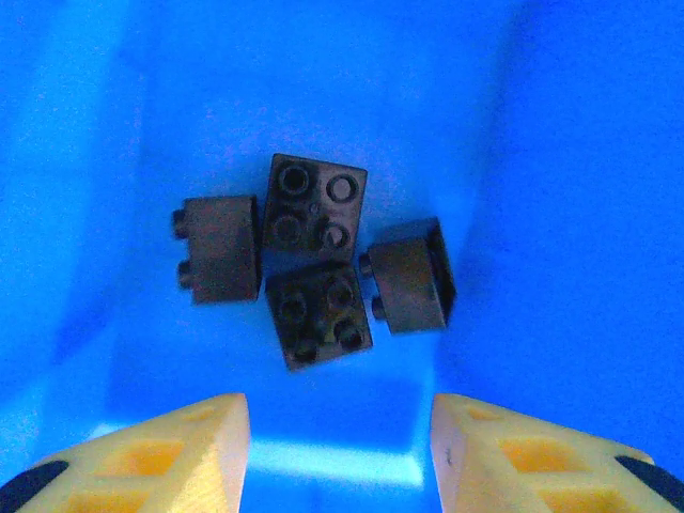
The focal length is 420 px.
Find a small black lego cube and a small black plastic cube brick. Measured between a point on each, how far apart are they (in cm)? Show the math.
Small black lego cube: pixel (314, 200), depth ≈ 14.1 cm
Small black plastic cube brick: pixel (314, 301), depth ≈ 14.7 cm
Gap in the image plane ≈ 3.5 cm
Depth gap = 14.7 - 14.1 = 0.6 cm
Distance = √(gap in the image plane² + depth gap²) = √(3.5² + 0.6²) = 3.6 cm
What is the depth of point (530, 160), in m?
0.14
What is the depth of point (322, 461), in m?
0.17
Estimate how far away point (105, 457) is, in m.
0.06
